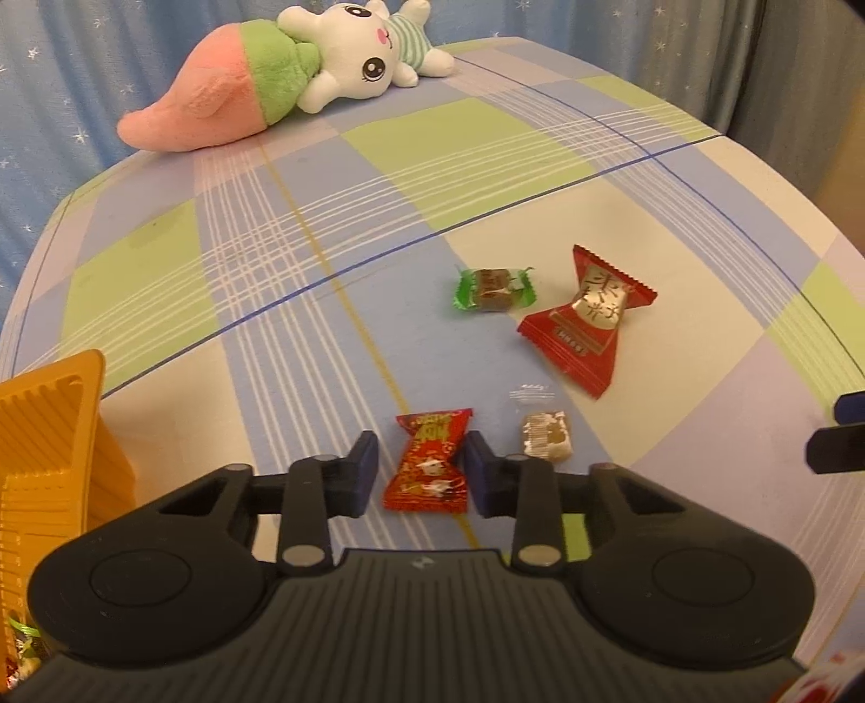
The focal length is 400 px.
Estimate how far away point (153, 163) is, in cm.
37.7
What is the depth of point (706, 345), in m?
0.186
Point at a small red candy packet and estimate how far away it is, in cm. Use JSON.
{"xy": [578, 335], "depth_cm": 17.5}
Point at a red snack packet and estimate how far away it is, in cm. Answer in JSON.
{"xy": [427, 482], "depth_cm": 14.9}
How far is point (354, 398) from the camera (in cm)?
18.9
